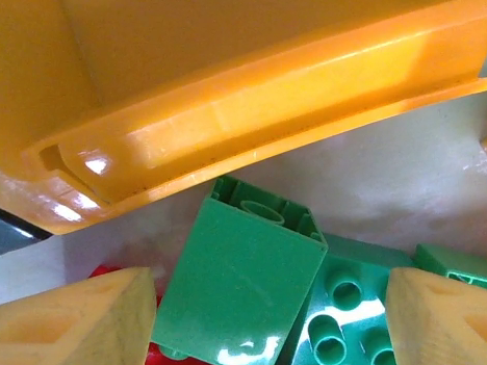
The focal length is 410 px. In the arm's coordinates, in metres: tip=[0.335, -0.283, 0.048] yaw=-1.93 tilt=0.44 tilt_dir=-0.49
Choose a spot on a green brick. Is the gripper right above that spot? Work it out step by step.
Green brick: pixel (255, 249)
Going straight down, the gripper lands at: (269, 260)
Offset right in the image ≈ -0.003 m
Offset up in the image ≈ 0.003 m
Image right, in the arm's axes = (cos(yaw), sin(yaw)) = (cos(-1.93), sin(-1.93)) = (-0.352, -0.936)
Image up, in the arm's axes = (-sin(yaw), cos(yaw)) = (0.936, -0.352)
Move = offset right × image right + offset up × image up = -0.003 × (-0.352, -0.936) + 0.003 × (0.936, -0.352) = (0.004, 0.002) m
New position = tip + move = (0.335, -0.283) + (0.004, 0.002) = (0.339, -0.281) m
Distance to move = √(0.004² + 0.002²) = 0.004 m
Lined up (within 0.02 m)? 0.004 < 0.02, so yes
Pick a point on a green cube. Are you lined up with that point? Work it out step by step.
Green cube: pixel (338, 343)
Going straight down, the gripper lands at: (269, 260)
Offset right in the image ≈ 0.020 m
Offset up in the image ≈ -0.028 m
Image right, in the arm's axes = (cos(yaw), sin(yaw)) = (cos(-1.93), sin(-1.93)) = (-0.352, -0.936)
Image up, in the arm's axes = (-sin(yaw), cos(yaw)) = (0.936, -0.352)
Move = offset right × image right + offset up × image up = 0.020 × (-0.352, -0.936) + (-0.028) × (0.936, -0.352) = (-0.033, -0.009) m
New position = tip + move = (0.335, -0.283) + (-0.033, -0.009) = (0.302, -0.292) m
Distance to move = √((-0.033)² + (-0.009)²) = 0.034 m
Lined up (within 0.02 m)? 0.034 ≥ 0.02, so no
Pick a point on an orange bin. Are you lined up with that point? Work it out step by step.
Orange bin: pixel (118, 67)
Going straight down, the gripper lands at: (269, 260)
Offset right in the image ≈ -0.042 m
Offset up in the image ≈ 0.047 m
Image right, in the arm's axes = (cos(yaw), sin(yaw)) = (cos(-1.93), sin(-1.93)) = (-0.352, -0.936)
Image up, in the arm's axes = (-sin(yaw), cos(yaw)) = (0.936, -0.352)
Move = offset right × image right + offset up × image up = -0.042 × (-0.352, -0.936) + 0.047 × (0.936, -0.352) = (0.059, 0.023) m
New position = tip + move = (0.335, -0.283) + (0.059, 0.023) = (0.394, -0.260) m
Distance to move = √(0.059² + 0.023²) = 0.063 m
Lined up (within 0.02 m)? 0.063 ≥ 0.02, so no
